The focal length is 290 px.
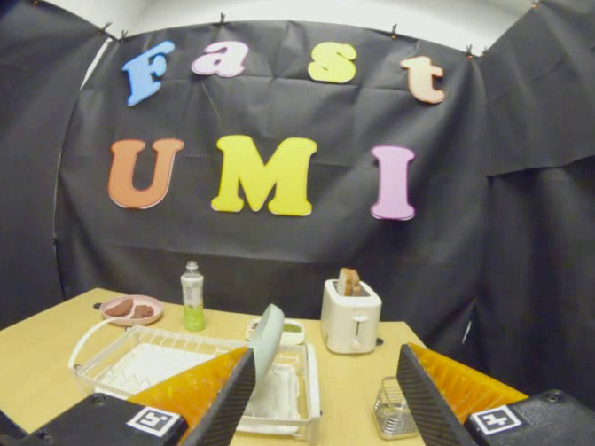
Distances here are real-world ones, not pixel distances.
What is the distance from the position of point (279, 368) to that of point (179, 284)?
596 mm

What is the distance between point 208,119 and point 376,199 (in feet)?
2.369

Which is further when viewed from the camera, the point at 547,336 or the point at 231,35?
the point at 231,35

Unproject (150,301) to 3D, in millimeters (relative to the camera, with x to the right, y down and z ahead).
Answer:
(-507, 290, 842)

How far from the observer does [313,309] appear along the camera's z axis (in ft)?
3.208

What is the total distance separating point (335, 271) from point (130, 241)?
2.582ft

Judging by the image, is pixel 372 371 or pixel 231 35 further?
pixel 231 35

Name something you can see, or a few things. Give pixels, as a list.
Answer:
- dish rack (108, 361)
- plate (267, 340)

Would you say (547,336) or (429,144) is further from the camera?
(429,144)

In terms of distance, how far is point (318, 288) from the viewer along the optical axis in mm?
981

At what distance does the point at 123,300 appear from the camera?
812 millimetres

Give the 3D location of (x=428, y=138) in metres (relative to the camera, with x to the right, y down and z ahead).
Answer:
(0.494, -0.382, 0.975)

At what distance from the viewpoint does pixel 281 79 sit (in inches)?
39.91

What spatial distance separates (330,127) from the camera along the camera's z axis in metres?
1.014

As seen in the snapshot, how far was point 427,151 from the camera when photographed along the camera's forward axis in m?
0.974

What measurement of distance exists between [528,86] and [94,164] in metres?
1.712

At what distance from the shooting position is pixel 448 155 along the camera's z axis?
0.994m

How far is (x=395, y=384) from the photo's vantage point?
0.374 m
